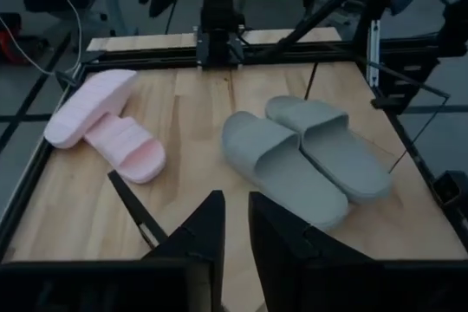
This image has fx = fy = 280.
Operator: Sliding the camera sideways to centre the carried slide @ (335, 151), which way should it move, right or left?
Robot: right
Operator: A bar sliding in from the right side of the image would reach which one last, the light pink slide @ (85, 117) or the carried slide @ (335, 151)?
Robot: the light pink slide
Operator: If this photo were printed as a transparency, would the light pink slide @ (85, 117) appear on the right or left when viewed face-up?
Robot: left
